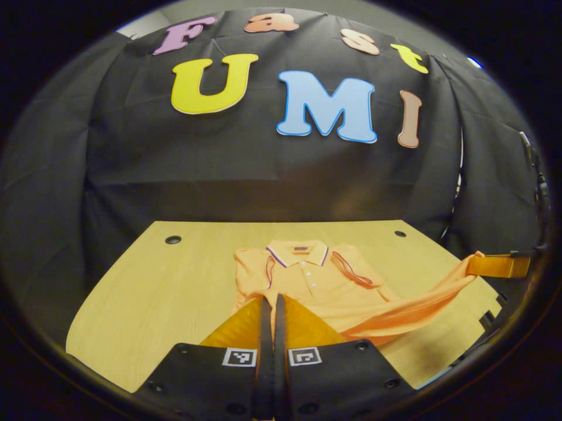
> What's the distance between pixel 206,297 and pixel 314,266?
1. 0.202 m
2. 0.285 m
2.
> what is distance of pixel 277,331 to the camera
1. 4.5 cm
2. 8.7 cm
2.
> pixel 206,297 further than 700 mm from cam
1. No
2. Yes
1.
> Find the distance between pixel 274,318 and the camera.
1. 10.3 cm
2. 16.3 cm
1.
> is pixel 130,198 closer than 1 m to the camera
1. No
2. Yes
2.
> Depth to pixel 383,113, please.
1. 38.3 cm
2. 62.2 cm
2.
